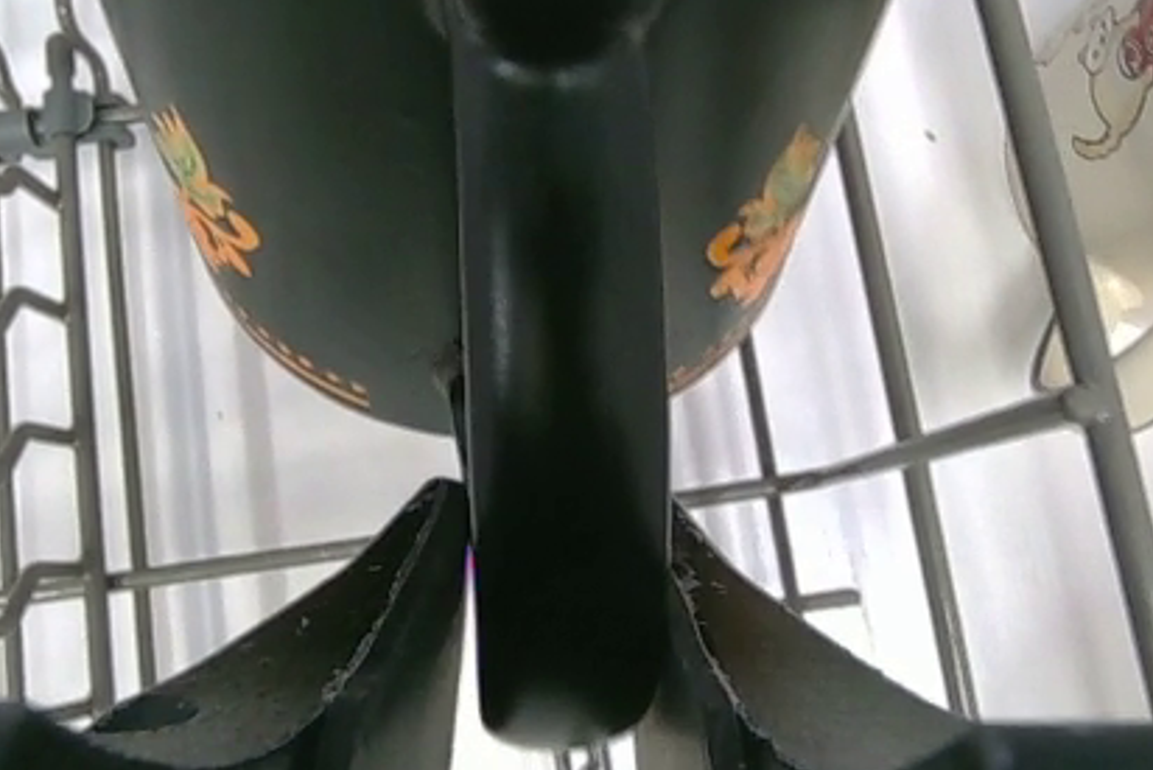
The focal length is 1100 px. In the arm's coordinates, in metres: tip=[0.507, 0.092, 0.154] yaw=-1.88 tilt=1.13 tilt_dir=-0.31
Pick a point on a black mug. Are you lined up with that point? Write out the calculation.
Black mug: pixel (516, 37)
Going straight down, the gripper lands at: (543, 502)
Offset right in the image ≈ -0.002 m
Offset up in the image ≈ 0.026 m
Image right, in the arm's axes = (cos(yaw), sin(yaw)) = (cos(-1.88), sin(-1.88)) = (-0.304, -0.953)
Image up, in the arm's axes = (-sin(yaw), cos(yaw)) = (0.953, -0.304)
Move = offset right · image right + offset up · image up = -0.002 · (-0.304, -0.953) + 0.026 · (0.953, -0.304) = (0.025, -0.006) m
Target = tip + move = (0.507, 0.092) + (0.025, -0.006) = (0.532, 0.086) m
Distance to move = √(0.025² + (-0.006)²) = 0.026 m
Lined up (within 0.02 m)? 0.026 ≥ 0.02, so no
